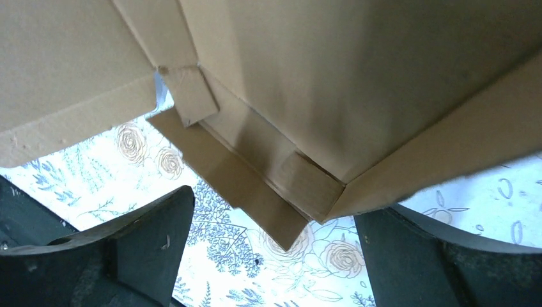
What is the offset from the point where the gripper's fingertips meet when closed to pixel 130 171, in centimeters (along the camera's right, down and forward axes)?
(-12.1, -0.6, 8.4)

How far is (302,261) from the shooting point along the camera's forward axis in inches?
7.52

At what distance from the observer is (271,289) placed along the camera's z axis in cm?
20.4

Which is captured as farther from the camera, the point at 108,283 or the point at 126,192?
the point at 126,192

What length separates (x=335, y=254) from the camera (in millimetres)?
182

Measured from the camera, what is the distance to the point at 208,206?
0.693 ft

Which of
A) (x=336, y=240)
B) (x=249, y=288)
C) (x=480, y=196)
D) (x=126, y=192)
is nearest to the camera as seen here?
(x=480, y=196)

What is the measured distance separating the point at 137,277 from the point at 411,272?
87 millimetres

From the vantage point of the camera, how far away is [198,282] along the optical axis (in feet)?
0.748

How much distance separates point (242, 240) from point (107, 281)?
0.137 m

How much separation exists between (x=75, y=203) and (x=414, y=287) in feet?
0.986

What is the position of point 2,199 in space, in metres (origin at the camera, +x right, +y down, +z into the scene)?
(-0.306, 0.049, 0.310)

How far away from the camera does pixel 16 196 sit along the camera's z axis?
299 mm

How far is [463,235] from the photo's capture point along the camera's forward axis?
0.259 ft

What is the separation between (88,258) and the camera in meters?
0.066

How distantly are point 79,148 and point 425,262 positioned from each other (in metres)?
0.285

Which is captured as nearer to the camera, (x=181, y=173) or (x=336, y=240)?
(x=336, y=240)

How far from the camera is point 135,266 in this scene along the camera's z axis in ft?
0.288

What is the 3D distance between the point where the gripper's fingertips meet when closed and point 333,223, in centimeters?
5.5

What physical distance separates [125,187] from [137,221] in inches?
6.67

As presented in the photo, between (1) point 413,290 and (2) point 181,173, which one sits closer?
(1) point 413,290

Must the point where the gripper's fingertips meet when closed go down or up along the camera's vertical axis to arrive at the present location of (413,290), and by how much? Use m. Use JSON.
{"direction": "down", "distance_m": 0.022}

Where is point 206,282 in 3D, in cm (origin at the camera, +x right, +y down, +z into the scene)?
(-5.5, 10.3, 22.5)

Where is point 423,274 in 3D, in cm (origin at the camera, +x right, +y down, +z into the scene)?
(4.2, 3.3, 7.8)

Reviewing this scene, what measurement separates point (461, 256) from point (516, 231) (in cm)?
12.0

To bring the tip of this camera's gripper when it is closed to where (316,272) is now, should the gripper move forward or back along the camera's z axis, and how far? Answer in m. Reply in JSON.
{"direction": "forward", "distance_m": 0.039}

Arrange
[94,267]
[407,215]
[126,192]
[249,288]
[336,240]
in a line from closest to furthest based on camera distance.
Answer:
[94,267]
[407,215]
[336,240]
[249,288]
[126,192]
